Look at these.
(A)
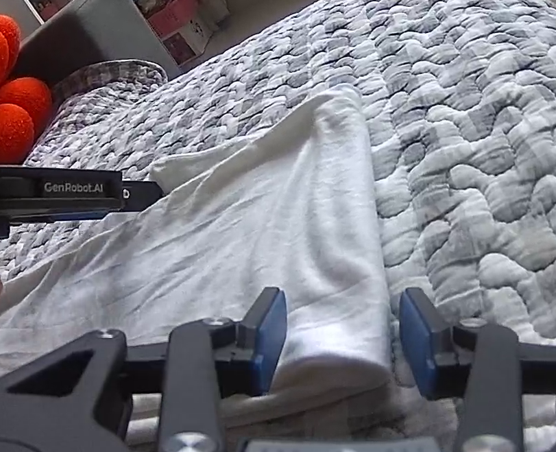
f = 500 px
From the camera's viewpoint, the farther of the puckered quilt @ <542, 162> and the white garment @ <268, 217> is the white garment.
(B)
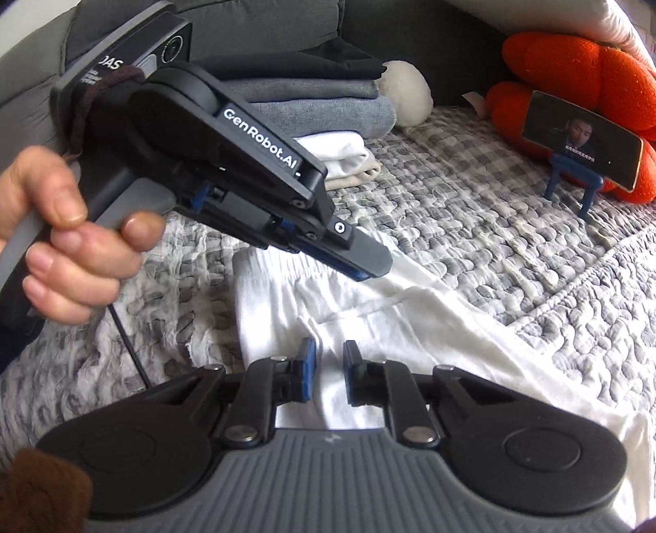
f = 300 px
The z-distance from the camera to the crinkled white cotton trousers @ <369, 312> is 18.9 cm.
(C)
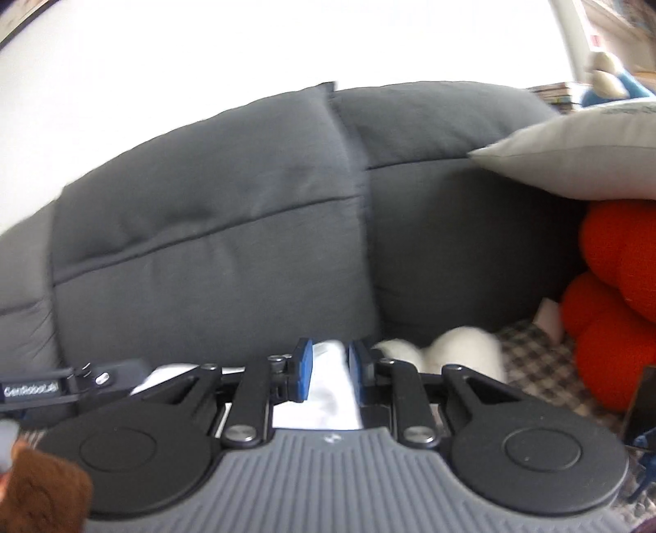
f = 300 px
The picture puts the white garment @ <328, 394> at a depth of 21.7 cm.
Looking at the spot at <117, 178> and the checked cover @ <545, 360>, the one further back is the spot at <117, 178>.
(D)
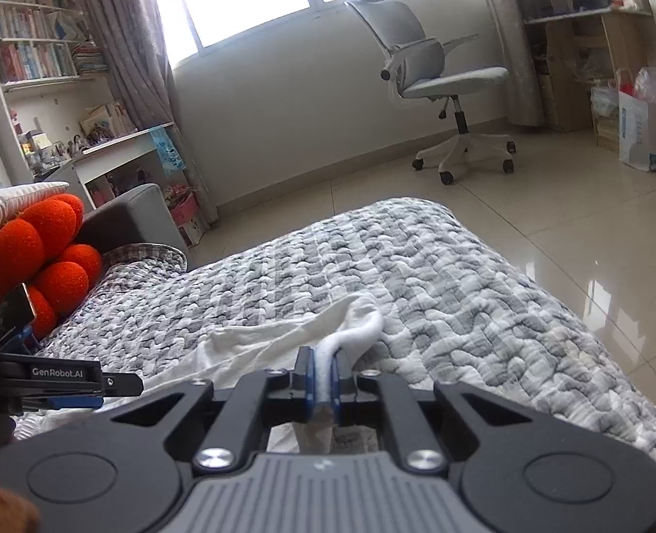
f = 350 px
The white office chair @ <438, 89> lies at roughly 142.1 cm from the camera.
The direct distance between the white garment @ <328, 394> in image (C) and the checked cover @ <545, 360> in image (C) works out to 31.9 cm.
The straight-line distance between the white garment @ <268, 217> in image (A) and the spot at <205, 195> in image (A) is 5.5 cm.
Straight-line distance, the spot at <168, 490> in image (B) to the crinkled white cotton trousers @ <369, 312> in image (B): 16.2 cm.
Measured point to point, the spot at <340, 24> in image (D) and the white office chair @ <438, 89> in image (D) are 88.2 cm apart.
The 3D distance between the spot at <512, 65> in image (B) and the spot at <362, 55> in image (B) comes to 32.5 cm.
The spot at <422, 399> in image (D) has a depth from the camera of 8.3 cm.
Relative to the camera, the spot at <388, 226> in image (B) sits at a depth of 27.4 cm.
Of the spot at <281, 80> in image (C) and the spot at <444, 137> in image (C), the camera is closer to the spot at <444, 137> in image (C).
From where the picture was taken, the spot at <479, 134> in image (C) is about 42.0 cm away.
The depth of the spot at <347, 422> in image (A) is 15.1 cm.
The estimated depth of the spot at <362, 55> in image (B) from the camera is 25.2 cm.
